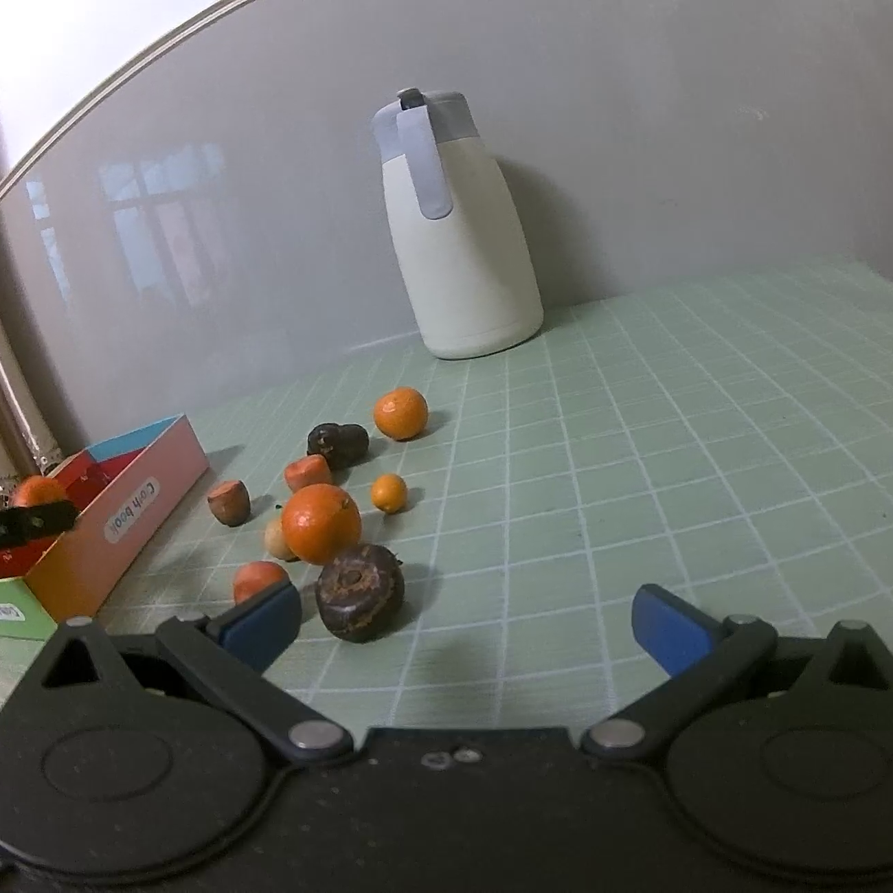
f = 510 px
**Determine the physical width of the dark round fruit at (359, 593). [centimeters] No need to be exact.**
Just about 4 centimeters.

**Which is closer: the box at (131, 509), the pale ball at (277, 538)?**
The pale ball sits closer.

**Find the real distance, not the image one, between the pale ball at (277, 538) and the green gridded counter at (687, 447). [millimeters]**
Close to 226 millimeters.

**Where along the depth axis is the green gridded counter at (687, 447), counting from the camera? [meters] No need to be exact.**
The green gridded counter at (687, 447) sits about 0.26 meters away.

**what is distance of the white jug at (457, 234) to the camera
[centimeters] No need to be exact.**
The white jug at (457, 234) sits about 42 centimeters away.

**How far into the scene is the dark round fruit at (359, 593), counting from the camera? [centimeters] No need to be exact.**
Depth: 20 centimeters.

